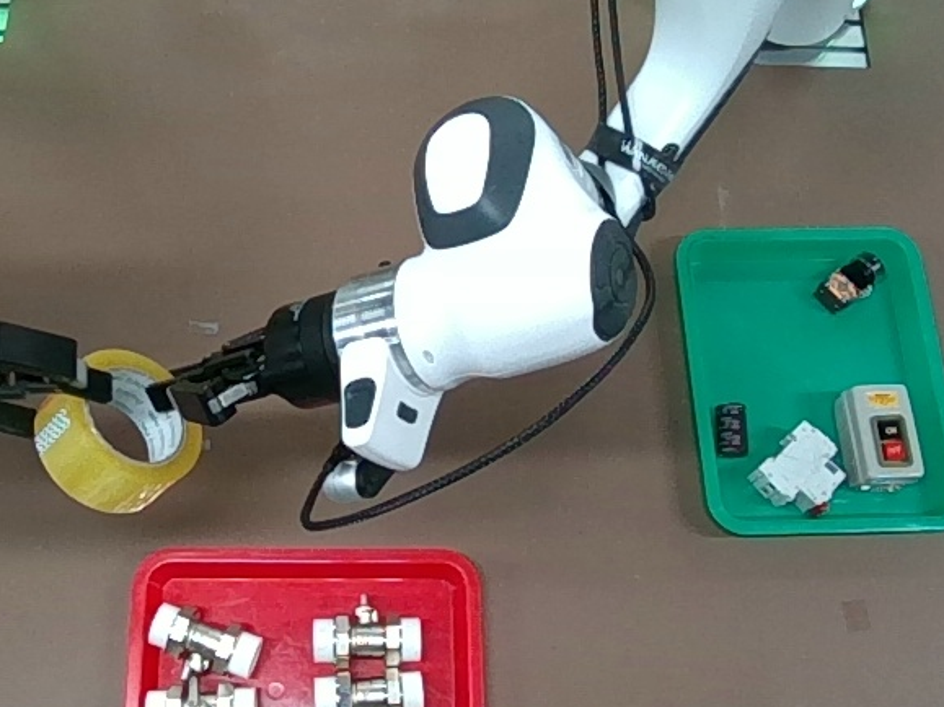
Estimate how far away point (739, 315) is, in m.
1.15
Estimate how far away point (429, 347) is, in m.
0.65
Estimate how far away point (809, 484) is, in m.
1.05
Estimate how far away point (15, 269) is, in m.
1.17
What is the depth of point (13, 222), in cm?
119.0
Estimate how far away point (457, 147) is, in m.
0.65
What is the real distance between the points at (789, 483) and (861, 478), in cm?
7.6
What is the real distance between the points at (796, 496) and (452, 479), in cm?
34.1
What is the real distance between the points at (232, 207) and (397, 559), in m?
0.44
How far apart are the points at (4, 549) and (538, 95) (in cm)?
77.9
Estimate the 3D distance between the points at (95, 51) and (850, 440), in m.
0.95
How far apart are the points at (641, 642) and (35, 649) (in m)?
0.59
